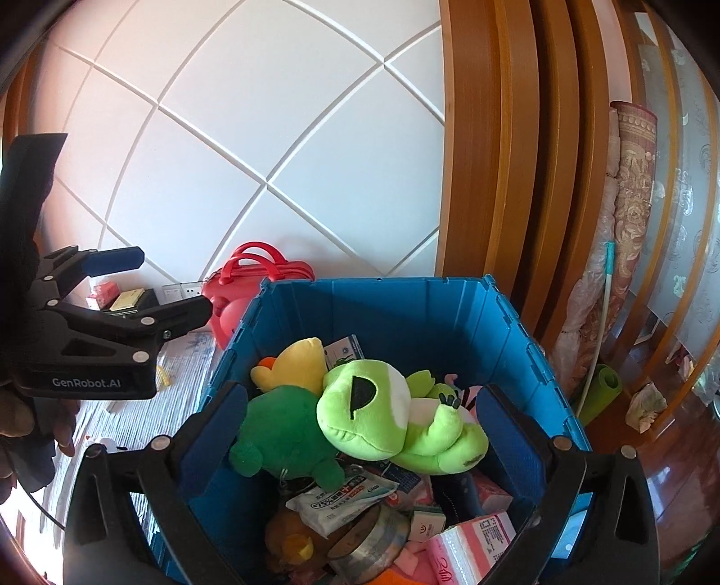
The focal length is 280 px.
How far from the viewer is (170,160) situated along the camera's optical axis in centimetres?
53.2

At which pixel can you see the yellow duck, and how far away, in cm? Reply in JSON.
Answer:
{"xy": [301, 366], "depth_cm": 33.0}

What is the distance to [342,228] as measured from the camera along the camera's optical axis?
696 millimetres

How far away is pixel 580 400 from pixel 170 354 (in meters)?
1.573

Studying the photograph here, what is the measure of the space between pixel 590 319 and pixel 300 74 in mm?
1189

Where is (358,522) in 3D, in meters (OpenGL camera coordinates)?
(-0.001, -0.236, -0.234)

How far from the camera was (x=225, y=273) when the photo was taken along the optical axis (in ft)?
1.979

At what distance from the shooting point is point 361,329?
508mm

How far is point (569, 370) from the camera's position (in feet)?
2.877

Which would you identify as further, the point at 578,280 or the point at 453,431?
the point at 578,280

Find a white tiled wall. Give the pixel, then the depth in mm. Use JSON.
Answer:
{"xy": [252, 135], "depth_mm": 537}

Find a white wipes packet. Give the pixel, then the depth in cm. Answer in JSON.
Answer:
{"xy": [342, 500], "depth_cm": 25.3}

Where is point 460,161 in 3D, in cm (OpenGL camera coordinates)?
(21.5, 30.7, -51.1)

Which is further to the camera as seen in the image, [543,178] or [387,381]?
[543,178]

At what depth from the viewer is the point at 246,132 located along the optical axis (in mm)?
532

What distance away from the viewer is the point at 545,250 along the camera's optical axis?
1.982 feet

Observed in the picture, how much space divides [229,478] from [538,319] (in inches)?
34.64

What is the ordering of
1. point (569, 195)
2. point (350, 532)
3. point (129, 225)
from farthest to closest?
point (129, 225) → point (569, 195) → point (350, 532)

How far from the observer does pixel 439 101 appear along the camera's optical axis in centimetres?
52.3

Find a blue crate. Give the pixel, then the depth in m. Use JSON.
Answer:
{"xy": [405, 310], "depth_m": 0.490}

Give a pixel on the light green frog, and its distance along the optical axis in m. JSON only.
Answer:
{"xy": [378, 414], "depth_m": 0.242}

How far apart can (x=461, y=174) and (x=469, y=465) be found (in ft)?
1.792
